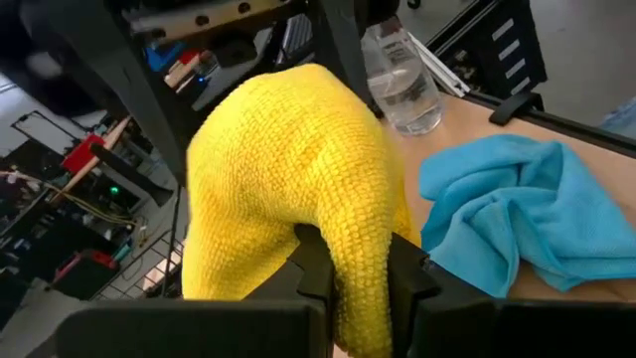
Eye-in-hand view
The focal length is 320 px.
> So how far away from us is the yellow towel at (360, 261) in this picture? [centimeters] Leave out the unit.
7.6
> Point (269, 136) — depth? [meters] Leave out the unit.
0.092
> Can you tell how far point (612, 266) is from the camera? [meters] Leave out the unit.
0.233
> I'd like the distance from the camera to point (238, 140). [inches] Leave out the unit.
3.7
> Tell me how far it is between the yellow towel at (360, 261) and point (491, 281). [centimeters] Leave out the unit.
25.1
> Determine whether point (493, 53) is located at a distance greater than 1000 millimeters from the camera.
No
